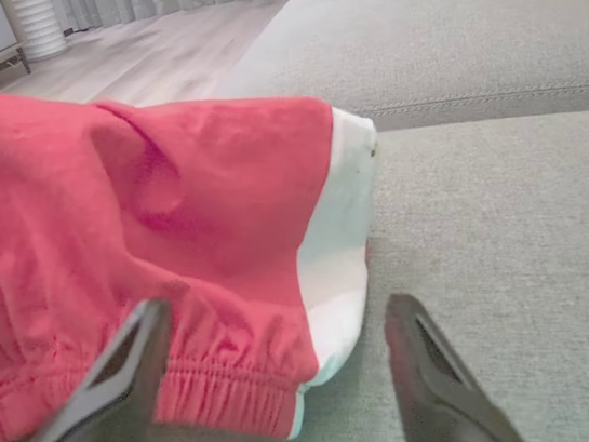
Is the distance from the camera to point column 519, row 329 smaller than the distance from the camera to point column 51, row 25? Yes.
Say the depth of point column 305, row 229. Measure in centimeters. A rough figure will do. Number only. 20
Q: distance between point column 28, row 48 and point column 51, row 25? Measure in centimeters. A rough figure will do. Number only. 21
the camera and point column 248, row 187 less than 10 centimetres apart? No.
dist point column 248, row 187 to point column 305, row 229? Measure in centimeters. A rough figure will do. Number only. 3
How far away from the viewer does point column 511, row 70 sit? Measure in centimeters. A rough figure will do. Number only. 53
